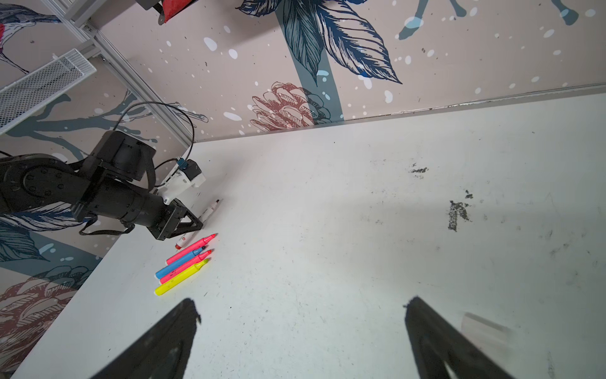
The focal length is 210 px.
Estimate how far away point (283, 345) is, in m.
0.293
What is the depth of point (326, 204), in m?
0.402
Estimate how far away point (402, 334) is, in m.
0.250
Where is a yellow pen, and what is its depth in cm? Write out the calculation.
Pixel: (192, 269)
Edge pixels: (155, 293), (209, 259)
Span in pixels = √((209 − 155)² + (293 − 259)²) = 64 px
Physical span ≈ 12.1 cm
Distance from the camera = focal length × physical span / span in pixels = 210 × 12.1 / 64 = 39.7 cm
